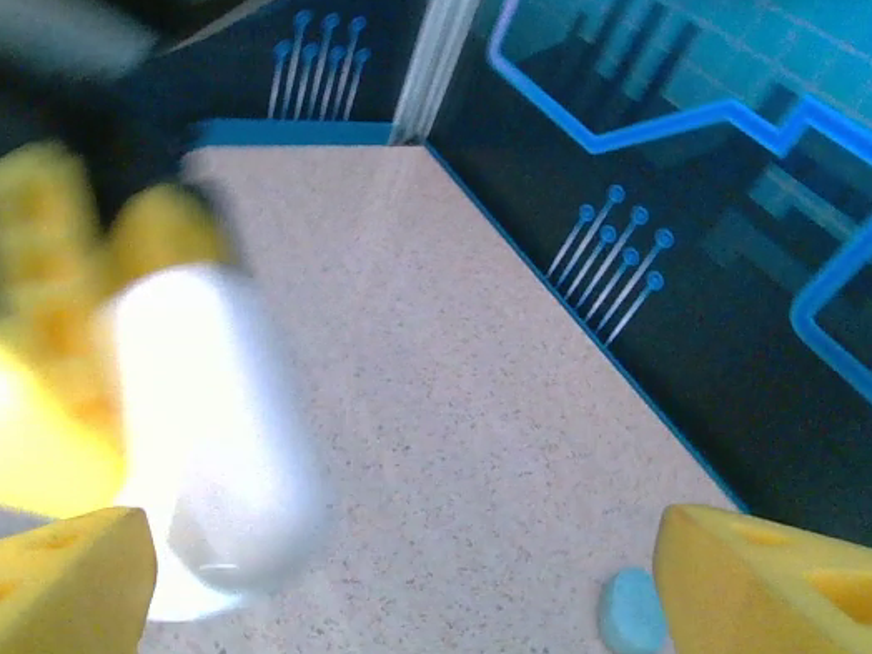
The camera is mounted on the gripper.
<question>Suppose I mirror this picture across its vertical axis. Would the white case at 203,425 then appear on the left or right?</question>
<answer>right</answer>
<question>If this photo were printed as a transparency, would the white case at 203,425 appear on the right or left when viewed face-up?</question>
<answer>left</answer>
